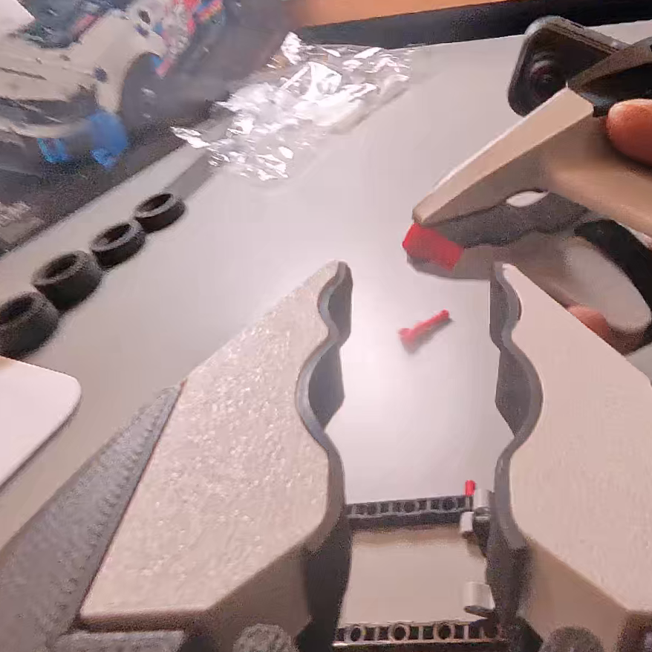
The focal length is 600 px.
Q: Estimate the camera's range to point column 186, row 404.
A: About 95 millimetres
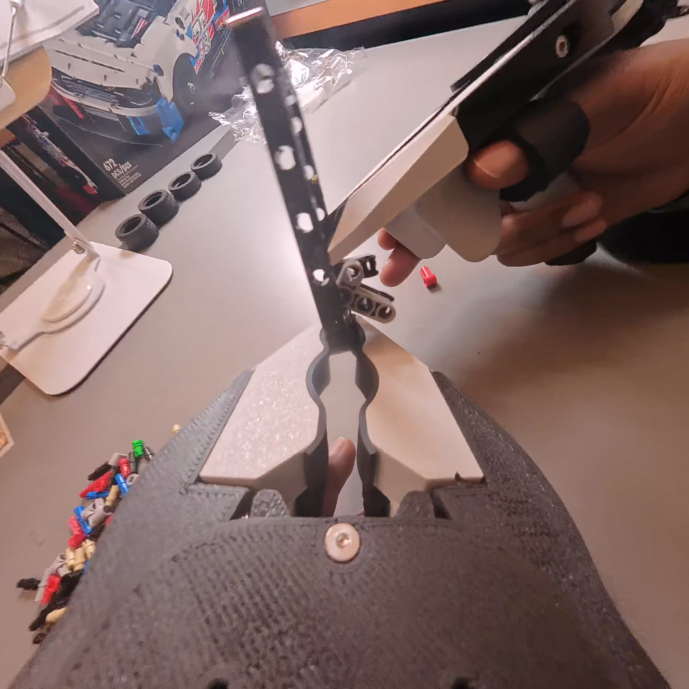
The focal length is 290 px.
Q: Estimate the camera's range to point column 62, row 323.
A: About 309 millimetres
